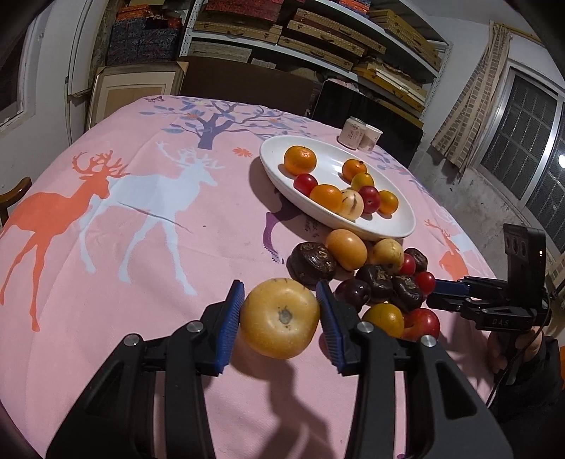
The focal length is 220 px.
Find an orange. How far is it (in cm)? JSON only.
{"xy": [299, 158], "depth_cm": 28.5}
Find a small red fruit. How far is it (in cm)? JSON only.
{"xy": [369, 193], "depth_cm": 27.4}
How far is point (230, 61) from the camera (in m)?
1.002
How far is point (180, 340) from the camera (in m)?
0.067
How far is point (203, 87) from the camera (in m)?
1.058
